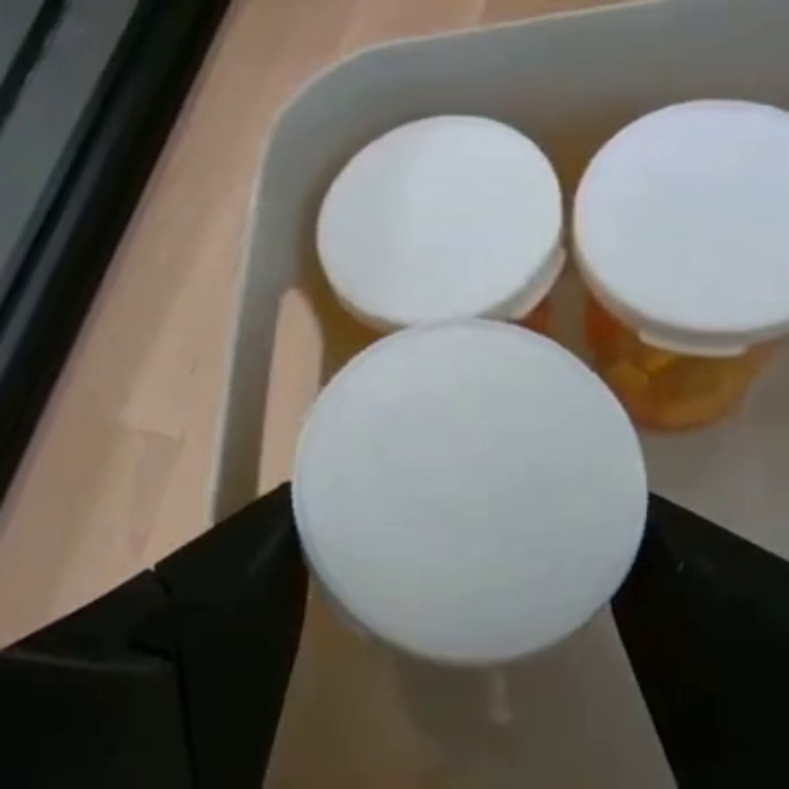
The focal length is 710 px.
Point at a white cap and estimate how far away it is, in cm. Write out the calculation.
Pixel: (467, 489)
Edges: (344, 367), (592, 615)
Apparent size = sqrt((592 - 344)^2 + (615 - 367)^2) = 351 px
Real size ≈ 4.4 cm
Depth = focal length * real size / apparent size = 710 * 4.4 / 351 = 8.9 cm
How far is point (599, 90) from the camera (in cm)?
13.2
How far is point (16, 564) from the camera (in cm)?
20.1
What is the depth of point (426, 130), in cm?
13.4
